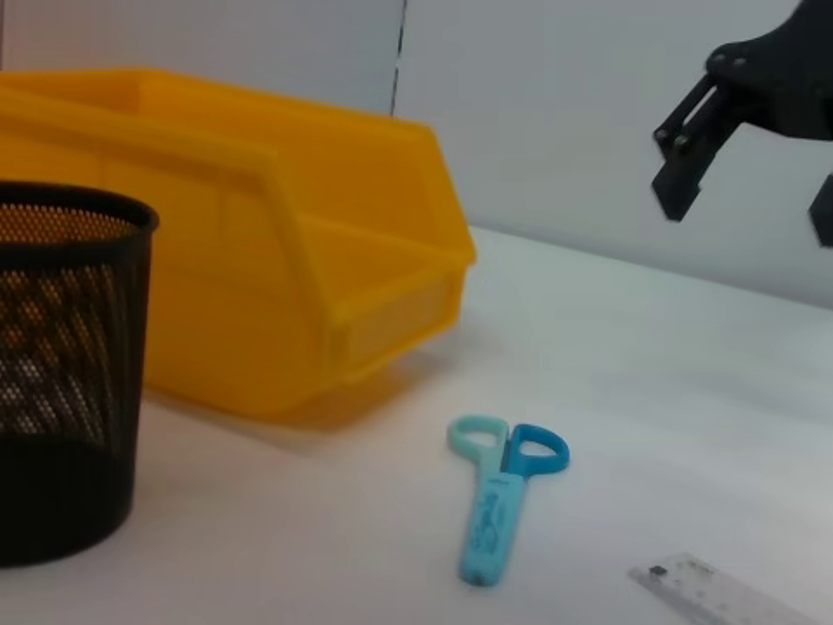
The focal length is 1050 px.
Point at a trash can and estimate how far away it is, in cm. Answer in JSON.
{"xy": [45, 262], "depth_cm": 30.9}
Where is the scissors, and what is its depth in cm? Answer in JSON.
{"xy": [504, 470], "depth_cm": 43.2}
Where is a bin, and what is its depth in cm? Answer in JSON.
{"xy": [253, 296], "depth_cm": 43.0}
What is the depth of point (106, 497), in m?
0.35
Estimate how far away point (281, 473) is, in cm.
41.1
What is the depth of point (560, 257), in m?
0.81
